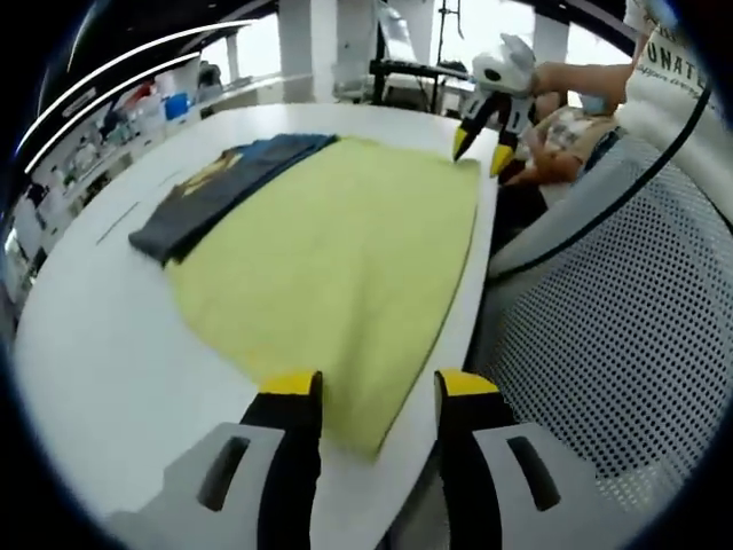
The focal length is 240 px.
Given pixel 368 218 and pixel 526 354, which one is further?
pixel 368 218

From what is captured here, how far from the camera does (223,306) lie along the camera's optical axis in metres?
0.16

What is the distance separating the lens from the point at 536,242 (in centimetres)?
15.8

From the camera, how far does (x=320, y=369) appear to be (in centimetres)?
13.2

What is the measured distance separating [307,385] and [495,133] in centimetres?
63.9

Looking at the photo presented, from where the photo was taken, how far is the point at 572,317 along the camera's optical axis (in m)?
0.10

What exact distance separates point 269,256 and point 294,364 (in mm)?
99

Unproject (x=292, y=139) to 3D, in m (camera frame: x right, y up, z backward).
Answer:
(-0.145, 0.228, -0.357)

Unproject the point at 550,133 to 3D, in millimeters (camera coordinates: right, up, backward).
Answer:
(701, 557, -677)

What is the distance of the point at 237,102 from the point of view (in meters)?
2.09

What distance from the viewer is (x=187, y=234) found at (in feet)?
0.65

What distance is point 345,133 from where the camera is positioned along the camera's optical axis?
398 mm

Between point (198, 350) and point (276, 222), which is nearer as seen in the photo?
point (198, 350)

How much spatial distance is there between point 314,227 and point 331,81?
13.570 ft

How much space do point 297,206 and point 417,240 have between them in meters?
0.13

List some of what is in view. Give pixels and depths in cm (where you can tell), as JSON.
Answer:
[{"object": "white table", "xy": [103, 355]}, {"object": "white shirt", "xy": [676, 69]}, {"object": "large yellow cloth", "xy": [344, 252], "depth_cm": 19.5}]

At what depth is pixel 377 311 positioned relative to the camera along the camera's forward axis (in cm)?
16.0

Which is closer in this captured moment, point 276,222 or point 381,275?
point 381,275
